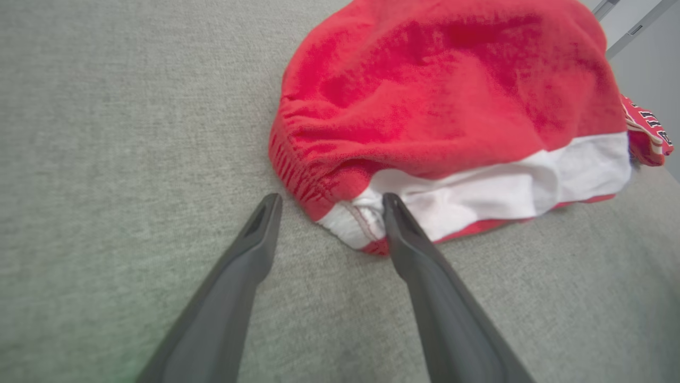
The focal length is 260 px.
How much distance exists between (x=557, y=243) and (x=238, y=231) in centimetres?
17.6

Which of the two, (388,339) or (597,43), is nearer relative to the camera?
(388,339)

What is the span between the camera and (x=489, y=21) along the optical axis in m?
0.11

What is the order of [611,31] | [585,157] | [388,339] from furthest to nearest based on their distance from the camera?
[611,31] → [585,157] → [388,339]

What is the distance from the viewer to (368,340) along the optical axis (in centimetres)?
9.0

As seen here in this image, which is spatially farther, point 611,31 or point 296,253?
point 611,31

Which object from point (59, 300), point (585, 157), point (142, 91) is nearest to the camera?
point (59, 300)

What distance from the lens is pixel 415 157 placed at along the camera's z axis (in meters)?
0.09

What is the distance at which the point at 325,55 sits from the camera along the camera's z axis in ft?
0.38

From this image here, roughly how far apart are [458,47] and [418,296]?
4.28 inches

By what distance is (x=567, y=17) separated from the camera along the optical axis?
4.53 inches

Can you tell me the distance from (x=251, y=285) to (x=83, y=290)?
0.161ft

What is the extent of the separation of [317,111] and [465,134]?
2.30 inches

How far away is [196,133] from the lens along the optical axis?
10.9cm

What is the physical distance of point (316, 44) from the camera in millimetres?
116

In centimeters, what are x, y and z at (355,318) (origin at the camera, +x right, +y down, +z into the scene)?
(0.6, 4.8, 9.2)

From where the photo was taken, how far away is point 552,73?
0.396ft

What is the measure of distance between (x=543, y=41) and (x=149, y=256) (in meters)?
0.18

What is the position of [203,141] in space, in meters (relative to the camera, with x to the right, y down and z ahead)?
(-0.057, -0.018, 0.108)

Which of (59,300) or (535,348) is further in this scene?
(535,348)

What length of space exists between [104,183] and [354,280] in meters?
0.10

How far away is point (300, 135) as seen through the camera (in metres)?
0.10

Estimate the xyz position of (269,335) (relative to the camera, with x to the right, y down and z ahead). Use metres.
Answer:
(-0.022, 0.048, 0.081)
